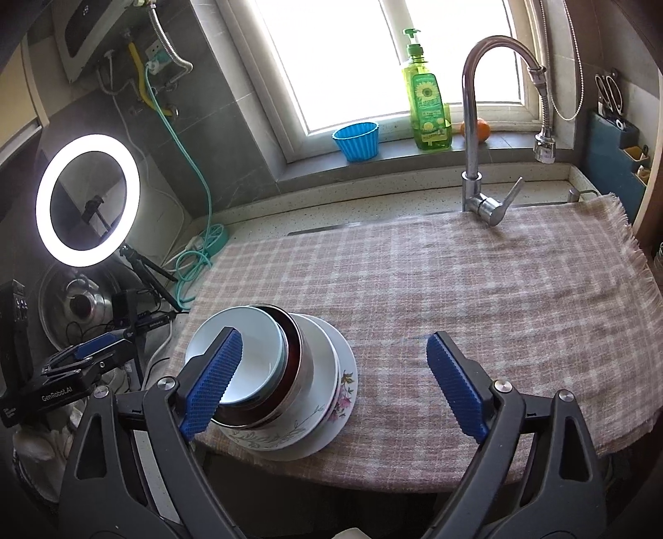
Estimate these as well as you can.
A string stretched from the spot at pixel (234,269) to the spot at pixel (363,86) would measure 54.8 cm.
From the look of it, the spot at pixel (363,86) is 54.2 cm from the camera.
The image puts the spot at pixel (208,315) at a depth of 45.0 cm.
